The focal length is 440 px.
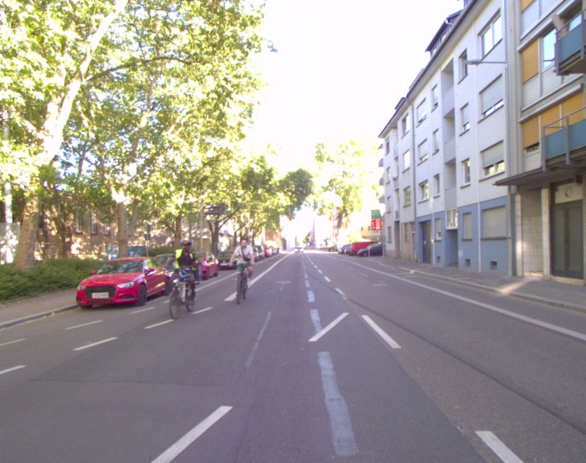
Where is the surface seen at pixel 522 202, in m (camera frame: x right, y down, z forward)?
(8.90, -1.07, 16.90)

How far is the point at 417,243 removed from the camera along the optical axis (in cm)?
3238

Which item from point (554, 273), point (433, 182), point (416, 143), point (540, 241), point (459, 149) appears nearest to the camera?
point (554, 273)

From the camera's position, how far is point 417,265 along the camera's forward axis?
3007cm

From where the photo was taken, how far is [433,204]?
28250 millimetres

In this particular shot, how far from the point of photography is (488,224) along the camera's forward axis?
20.3 meters

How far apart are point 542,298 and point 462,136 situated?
1314 centimetres

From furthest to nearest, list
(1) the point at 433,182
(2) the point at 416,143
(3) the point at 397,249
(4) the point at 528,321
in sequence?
(3) the point at 397,249
(2) the point at 416,143
(1) the point at 433,182
(4) the point at 528,321

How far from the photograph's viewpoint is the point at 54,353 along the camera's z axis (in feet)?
24.6

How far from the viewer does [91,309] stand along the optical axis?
462 inches

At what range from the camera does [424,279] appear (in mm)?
20071

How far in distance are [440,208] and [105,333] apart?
2231 cm

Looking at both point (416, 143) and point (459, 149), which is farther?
point (416, 143)

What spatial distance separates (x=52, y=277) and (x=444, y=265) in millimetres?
20832

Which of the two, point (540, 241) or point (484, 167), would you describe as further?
point (484, 167)

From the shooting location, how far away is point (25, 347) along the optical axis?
8061 millimetres

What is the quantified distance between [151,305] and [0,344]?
5104mm

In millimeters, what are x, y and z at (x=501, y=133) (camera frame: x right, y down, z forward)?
(8848, -4094, 18589)

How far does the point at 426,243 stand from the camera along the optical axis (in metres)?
31.3

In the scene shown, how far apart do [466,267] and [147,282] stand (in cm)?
1665

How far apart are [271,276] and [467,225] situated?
10.7 metres

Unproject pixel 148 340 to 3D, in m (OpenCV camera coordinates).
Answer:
(-2.74, 2.07, 8.21)

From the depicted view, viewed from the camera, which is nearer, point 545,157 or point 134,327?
point 134,327
